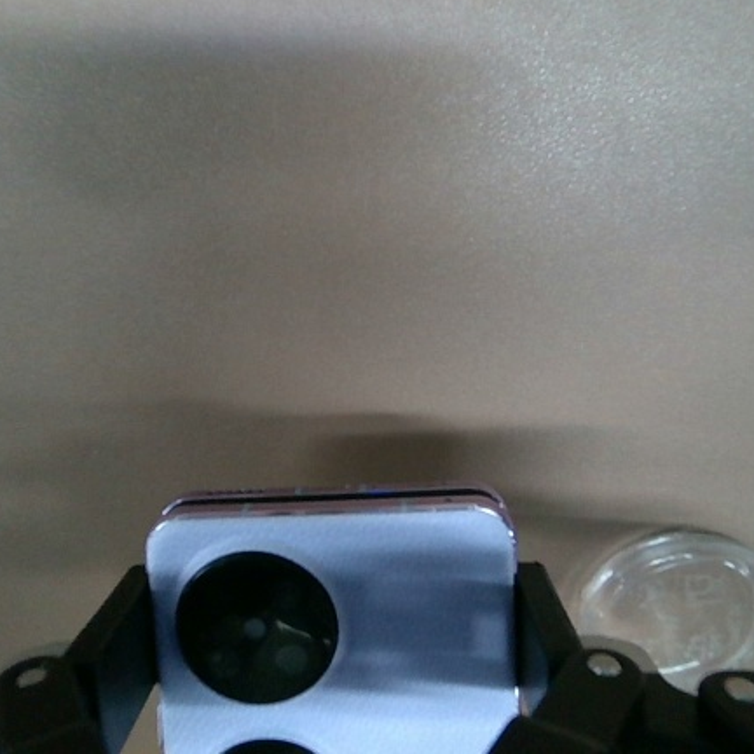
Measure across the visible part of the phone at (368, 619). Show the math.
True size ≈ 7.3 cm
Edge pixels: (156, 622), (514, 617)
Apparent size = sqrt((514 - 156)^2 + (622 - 617)^2) = 358 px
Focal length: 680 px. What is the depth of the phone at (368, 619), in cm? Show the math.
Depth = focal length * true size / apparent size = 680 * 7.3 / 358 = 13.9 cm
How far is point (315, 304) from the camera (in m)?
0.17
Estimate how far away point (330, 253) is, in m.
0.16
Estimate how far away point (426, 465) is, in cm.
18.2
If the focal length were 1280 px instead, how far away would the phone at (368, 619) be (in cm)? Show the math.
Depth = focal length * true size / apparent size = 1280 * 7.3 / 358 = 26.1 cm
